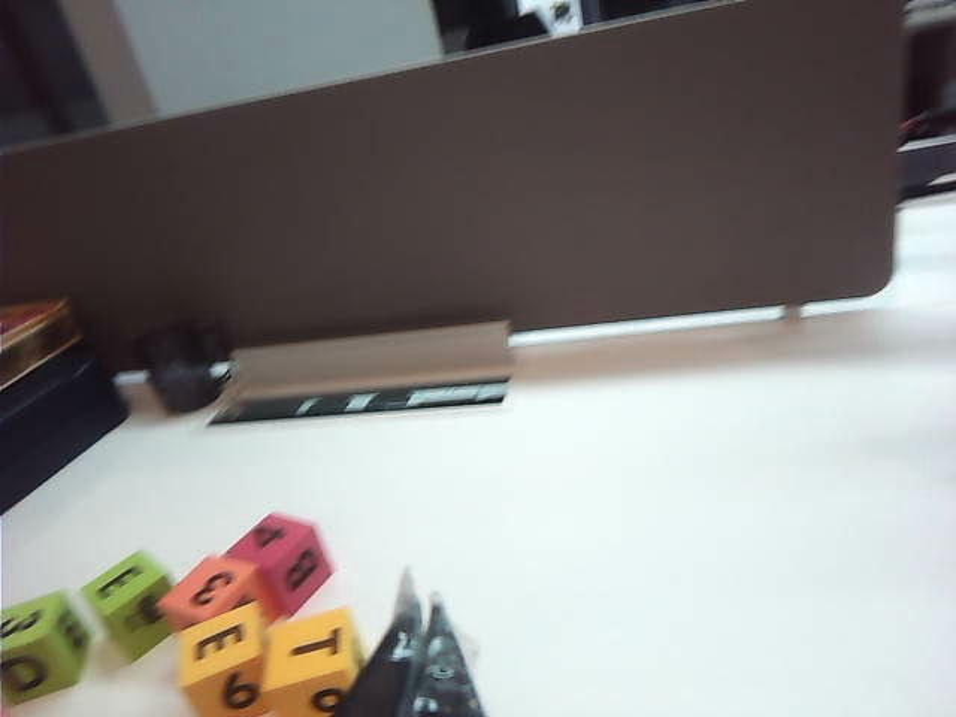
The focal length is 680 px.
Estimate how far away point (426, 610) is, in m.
0.50
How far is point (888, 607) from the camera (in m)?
0.43
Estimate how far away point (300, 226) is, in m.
0.81
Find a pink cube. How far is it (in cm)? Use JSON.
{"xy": [284, 544], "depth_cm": 51.7}
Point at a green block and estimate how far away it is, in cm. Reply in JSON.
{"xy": [45, 643], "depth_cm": 47.7}
